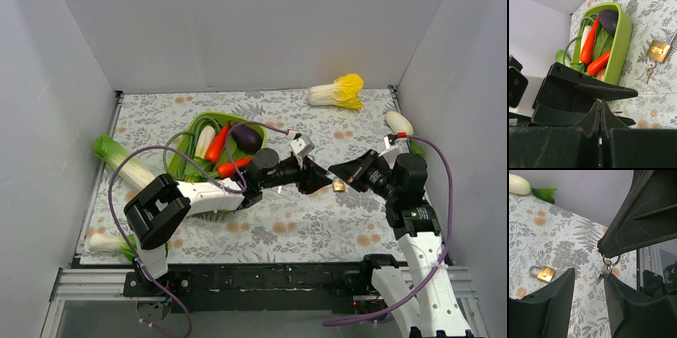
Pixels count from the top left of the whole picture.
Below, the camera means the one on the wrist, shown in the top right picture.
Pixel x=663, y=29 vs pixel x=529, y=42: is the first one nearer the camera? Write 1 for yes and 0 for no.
1

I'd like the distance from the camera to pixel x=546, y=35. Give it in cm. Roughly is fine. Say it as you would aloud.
eighty-nine centimetres

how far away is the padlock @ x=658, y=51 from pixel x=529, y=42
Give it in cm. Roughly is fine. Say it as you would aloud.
seventy-six centimetres

